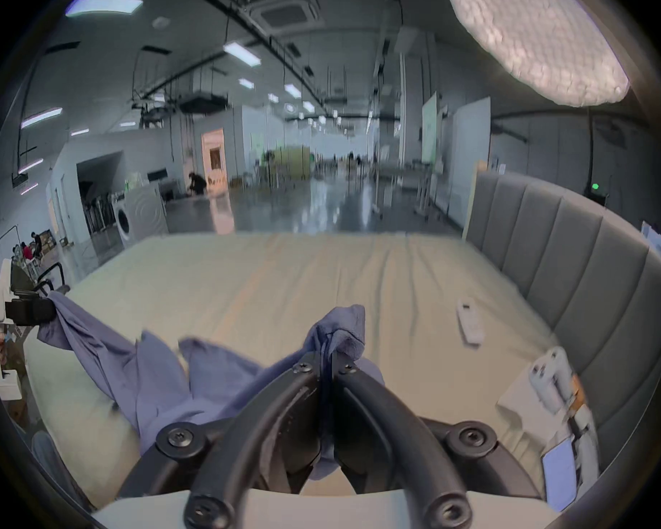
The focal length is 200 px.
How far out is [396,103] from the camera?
17.032 ft

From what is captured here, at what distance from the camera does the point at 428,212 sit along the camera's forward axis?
3.18 m

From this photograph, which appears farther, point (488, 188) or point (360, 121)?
point (360, 121)

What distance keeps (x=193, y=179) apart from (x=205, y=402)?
7.72m

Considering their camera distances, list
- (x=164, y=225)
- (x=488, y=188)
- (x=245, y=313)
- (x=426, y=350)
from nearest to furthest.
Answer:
(x=426, y=350) < (x=245, y=313) < (x=488, y=188) < (x=164, y=225)

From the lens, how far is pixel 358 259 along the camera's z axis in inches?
27.76

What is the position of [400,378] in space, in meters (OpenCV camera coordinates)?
(0.126, 0.203, 0.316)

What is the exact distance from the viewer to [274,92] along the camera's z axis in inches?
209.91

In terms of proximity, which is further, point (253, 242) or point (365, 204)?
point (365, 204)

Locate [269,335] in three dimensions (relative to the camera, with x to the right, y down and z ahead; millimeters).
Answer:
(-130, 152, 409)

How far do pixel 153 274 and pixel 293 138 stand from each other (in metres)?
7.21

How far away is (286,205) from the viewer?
3.78 meters

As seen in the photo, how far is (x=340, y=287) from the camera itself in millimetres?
563

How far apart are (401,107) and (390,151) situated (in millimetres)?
1684

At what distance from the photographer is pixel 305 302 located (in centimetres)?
50.7

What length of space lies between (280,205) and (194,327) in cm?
367.6

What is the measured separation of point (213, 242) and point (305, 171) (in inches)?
246.57

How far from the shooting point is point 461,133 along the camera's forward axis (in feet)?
7.33

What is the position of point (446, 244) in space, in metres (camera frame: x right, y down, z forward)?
(0.517, -0.091, 0.814)

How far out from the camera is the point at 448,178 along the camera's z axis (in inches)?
116.00

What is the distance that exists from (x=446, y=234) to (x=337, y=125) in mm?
5768

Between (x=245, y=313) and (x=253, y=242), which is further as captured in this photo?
(x=253, y=242)

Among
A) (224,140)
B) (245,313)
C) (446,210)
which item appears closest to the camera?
(245,313)
